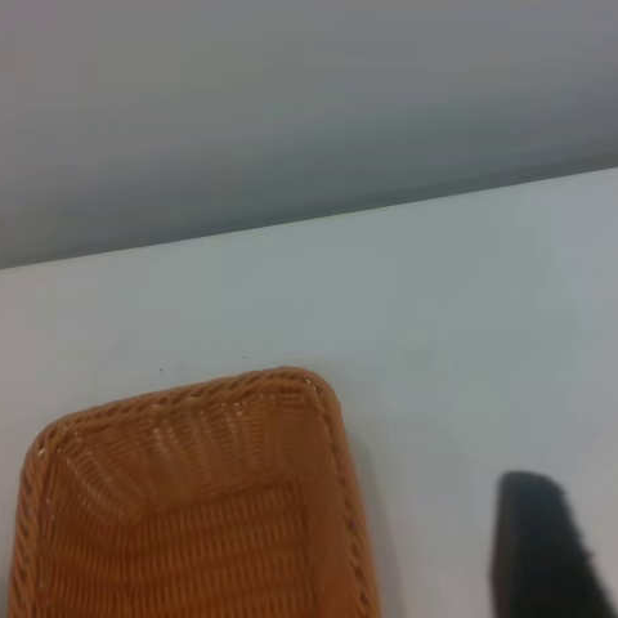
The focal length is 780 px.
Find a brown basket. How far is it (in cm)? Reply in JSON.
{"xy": [200, 498], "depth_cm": 54.6}
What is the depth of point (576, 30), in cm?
65.9
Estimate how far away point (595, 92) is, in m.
0.71
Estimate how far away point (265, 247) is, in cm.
69.4
